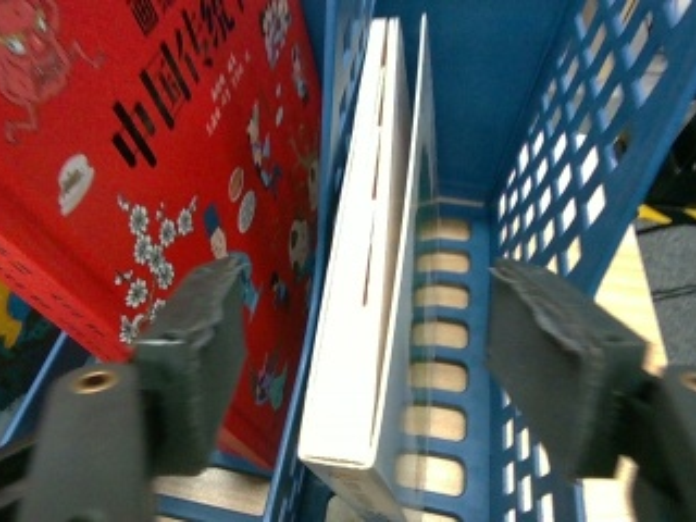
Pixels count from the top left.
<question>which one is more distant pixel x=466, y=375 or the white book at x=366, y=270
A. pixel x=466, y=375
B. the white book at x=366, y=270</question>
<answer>A. pixel x=466, y=375</answer>
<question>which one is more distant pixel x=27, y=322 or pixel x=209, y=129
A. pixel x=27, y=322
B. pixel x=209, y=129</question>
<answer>A. pixel x=27, y=322</answer>
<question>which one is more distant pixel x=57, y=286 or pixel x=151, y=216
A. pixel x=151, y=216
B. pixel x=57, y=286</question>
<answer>A. pixel x=151, y=216</answer>
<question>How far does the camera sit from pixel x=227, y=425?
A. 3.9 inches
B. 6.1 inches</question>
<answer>B. 6.1 inches</answer>
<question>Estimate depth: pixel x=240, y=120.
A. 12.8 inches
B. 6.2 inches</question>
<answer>B. 6.2 inches</answer>
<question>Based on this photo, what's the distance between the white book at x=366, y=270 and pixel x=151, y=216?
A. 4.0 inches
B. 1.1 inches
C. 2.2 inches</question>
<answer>C. 2.2 inches</answer>
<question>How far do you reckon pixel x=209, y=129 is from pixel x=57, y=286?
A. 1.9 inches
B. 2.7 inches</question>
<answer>B. 2.7 inches</answer>
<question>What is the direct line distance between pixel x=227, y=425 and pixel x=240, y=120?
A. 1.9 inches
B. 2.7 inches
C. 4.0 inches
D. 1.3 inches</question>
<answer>C. 4.0 inches</answer>
